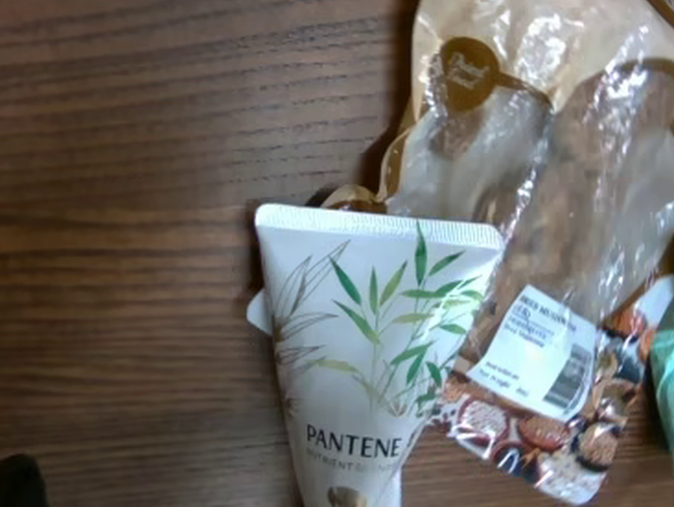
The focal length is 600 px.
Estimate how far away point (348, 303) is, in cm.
19.4
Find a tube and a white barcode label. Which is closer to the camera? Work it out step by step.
Tube: at (374, 277), depth ≈ 19.2 cm
White barcode label: at (534, 367), depth ≈ 22.0 cm
Compare the depths: 19.2 < 22.0
Answer: tube
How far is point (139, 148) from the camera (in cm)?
20.2
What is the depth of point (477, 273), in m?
0.195
